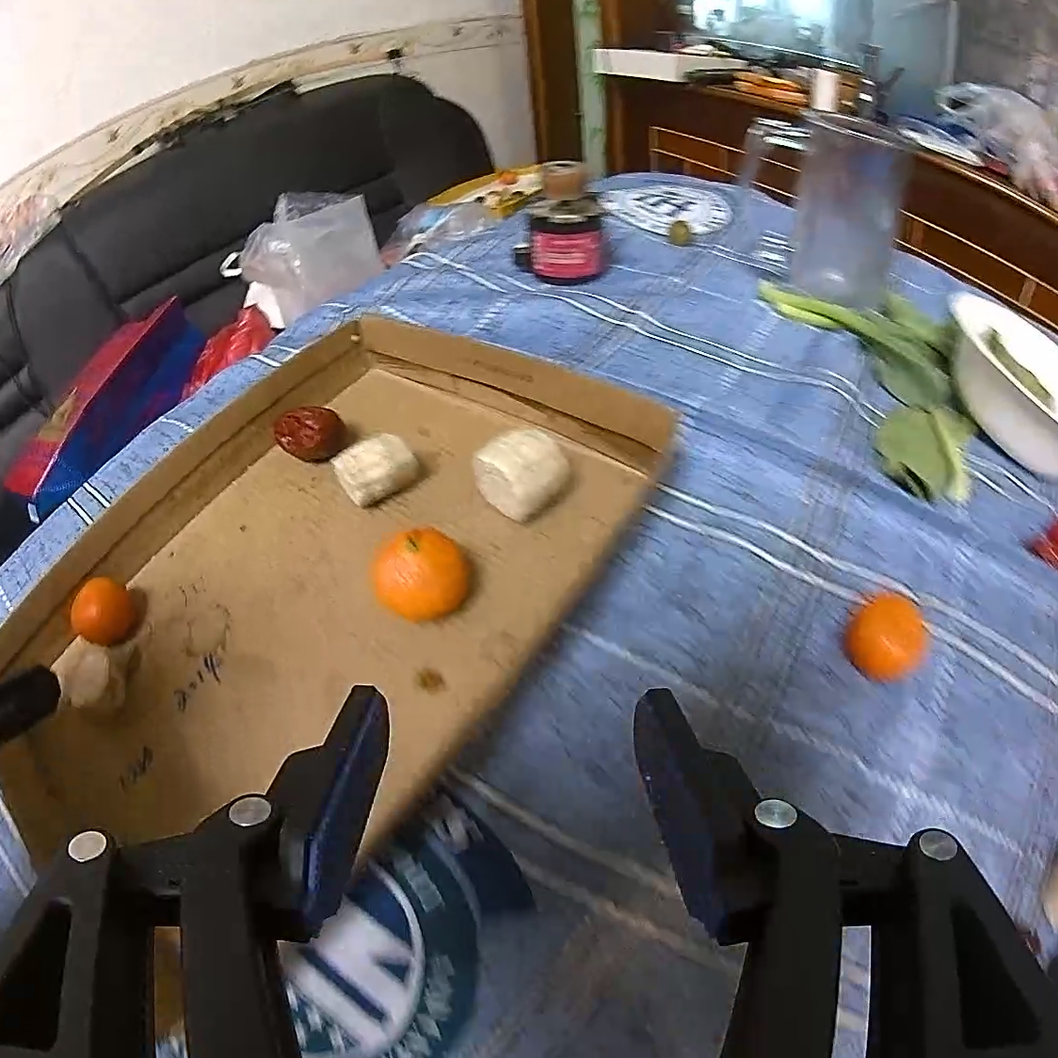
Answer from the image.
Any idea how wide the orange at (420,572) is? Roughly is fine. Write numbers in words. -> four centimetres
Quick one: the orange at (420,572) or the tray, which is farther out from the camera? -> the tray
